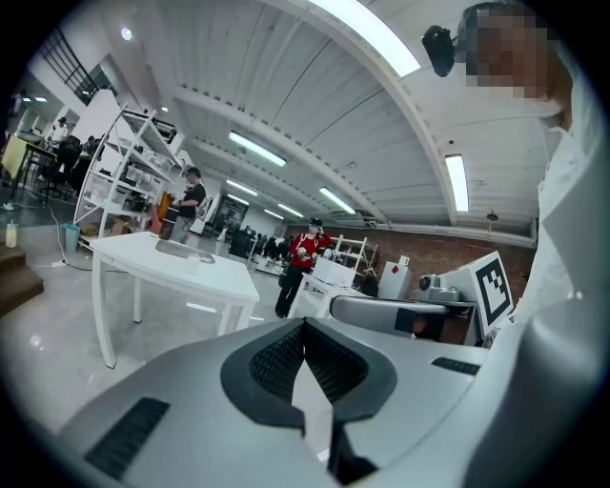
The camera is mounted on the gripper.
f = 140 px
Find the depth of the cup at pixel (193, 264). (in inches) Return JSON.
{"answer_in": 21.1}
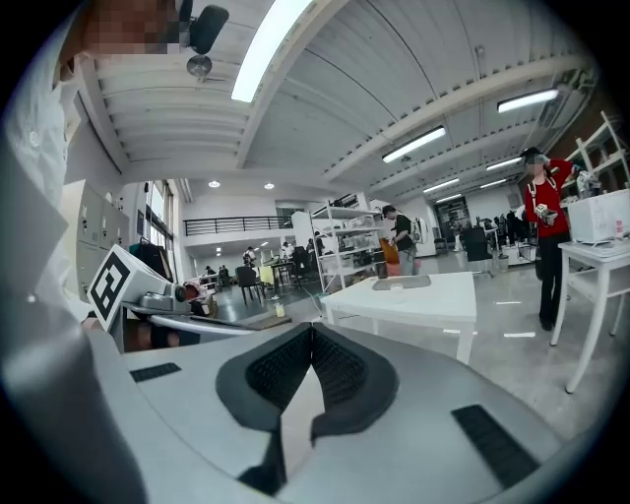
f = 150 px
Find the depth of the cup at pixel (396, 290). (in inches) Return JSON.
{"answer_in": 24.2}
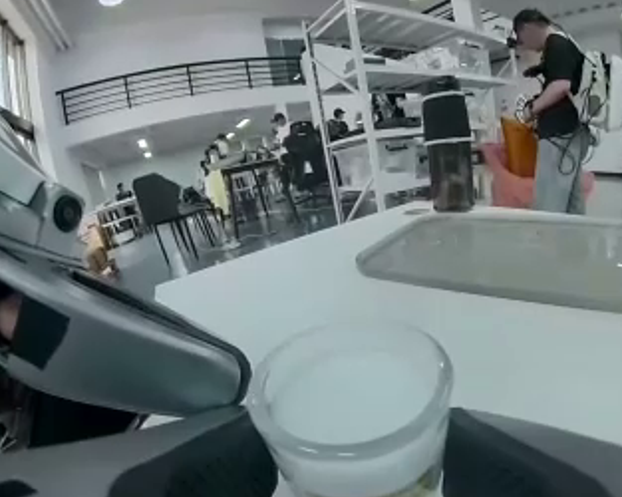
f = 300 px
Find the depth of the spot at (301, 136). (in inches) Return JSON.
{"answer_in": 150.7}
